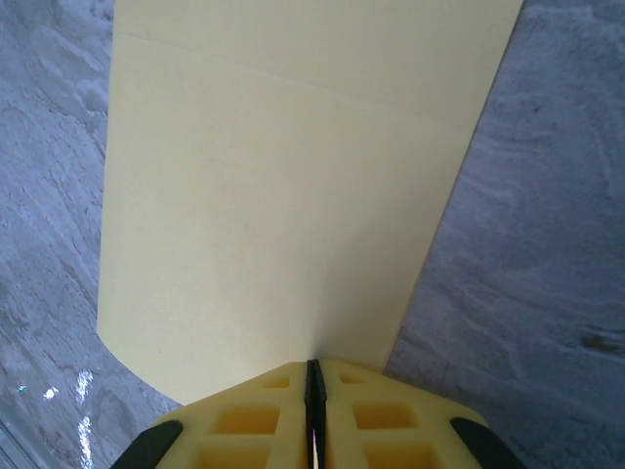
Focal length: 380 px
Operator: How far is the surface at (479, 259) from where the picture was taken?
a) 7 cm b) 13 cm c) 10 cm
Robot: a
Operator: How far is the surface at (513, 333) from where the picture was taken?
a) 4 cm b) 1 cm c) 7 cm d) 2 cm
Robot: c
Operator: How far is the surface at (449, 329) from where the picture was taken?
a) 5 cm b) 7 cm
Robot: b
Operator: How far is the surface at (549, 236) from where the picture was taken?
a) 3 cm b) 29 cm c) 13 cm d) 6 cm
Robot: d
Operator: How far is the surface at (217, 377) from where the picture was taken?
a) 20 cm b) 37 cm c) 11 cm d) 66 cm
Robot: c
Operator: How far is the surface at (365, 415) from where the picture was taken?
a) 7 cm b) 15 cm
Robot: a
